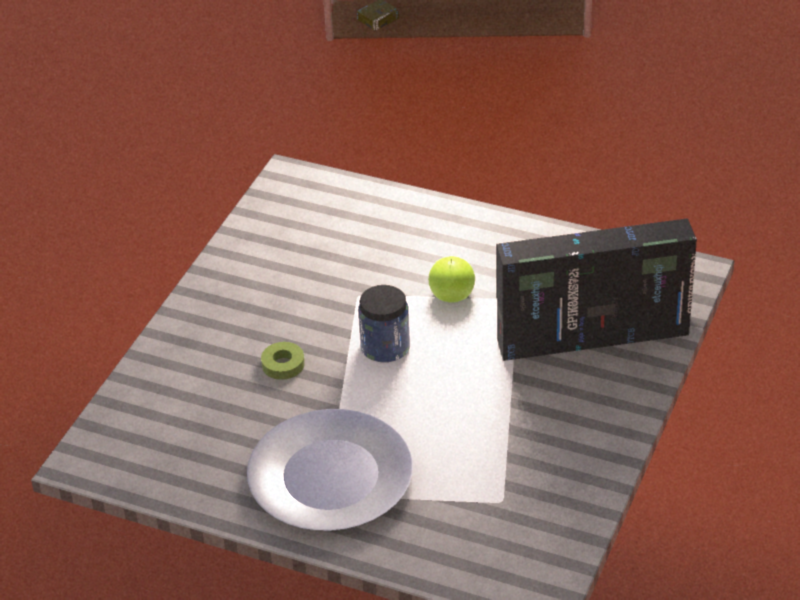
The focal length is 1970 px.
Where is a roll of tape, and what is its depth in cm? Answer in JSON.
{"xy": [280, 353], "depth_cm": 323.2}
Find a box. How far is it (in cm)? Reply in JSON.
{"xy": [594, 289], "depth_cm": 314.1}
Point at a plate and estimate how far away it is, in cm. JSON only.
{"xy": [330, 469], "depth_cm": 304.3}
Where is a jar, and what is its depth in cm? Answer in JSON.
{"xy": [384, 323], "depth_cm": 316.0}
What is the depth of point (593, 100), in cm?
493.8
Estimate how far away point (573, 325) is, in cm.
318.5
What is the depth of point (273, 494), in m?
3.00
